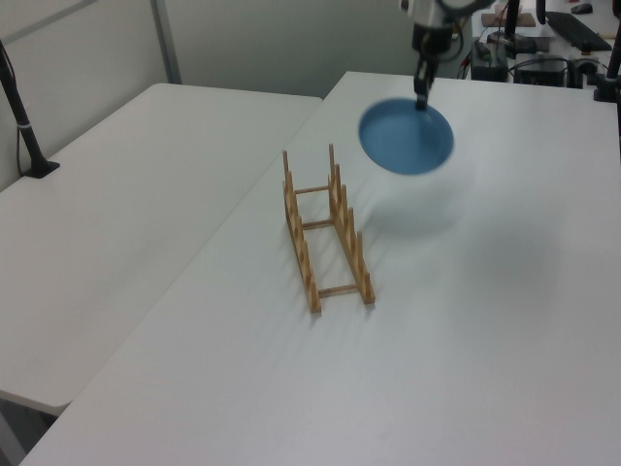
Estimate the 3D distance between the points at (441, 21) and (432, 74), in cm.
11.3
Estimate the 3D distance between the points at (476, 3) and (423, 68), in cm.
21.3
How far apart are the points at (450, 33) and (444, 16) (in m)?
0.05
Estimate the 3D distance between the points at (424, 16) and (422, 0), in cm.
2.8
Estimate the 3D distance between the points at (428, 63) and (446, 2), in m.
0.18
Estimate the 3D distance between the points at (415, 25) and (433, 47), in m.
0.06
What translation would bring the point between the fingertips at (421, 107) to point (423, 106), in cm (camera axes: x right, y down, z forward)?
0.0, 0.2, -2.0
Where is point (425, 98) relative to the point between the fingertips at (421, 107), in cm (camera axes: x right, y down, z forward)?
0.4, -1.3, -2.4
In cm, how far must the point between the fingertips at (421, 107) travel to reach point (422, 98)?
3.1
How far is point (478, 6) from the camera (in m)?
0.95
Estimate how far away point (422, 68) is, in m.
1.15
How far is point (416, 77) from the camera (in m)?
1.15
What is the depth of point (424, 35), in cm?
112.3
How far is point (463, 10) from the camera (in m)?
0.97
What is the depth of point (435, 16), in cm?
108.9
